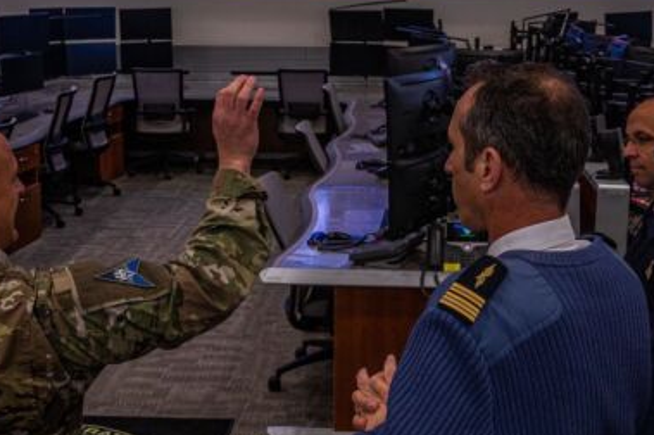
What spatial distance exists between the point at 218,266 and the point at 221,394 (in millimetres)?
2852

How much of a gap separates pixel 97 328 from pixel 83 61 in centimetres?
764

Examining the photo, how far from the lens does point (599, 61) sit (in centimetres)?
505

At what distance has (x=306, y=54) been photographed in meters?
9.44

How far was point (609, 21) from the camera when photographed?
26.8 ft

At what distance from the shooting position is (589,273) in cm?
136

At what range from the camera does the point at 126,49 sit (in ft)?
30.1

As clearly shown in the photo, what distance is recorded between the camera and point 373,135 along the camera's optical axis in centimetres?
624

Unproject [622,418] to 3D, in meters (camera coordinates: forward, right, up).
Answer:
(1.40, 0.39, -0.26)

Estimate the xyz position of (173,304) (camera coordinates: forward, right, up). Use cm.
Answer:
(157, -23, -13)

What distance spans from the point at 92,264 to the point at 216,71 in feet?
26.4

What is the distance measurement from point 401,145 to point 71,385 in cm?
173

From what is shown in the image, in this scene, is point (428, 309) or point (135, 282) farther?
point (135, 282)

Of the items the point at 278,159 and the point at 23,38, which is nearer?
the point at 23,38

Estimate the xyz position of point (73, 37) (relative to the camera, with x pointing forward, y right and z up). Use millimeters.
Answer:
(8793, -2142, 1523)

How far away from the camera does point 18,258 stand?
20.5 ft

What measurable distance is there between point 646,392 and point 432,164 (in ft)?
5.80

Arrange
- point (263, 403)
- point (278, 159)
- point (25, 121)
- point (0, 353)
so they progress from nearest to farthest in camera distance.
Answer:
point (0, 353), point (263, 403), point (25, 121), point (278, 159)

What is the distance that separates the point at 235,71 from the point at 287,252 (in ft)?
20.0

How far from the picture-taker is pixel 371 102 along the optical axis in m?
7.86

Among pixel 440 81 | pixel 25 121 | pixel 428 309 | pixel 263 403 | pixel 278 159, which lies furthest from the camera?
pixel 278 159

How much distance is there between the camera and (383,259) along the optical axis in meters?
3.54

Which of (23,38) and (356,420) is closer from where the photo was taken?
(356,420)
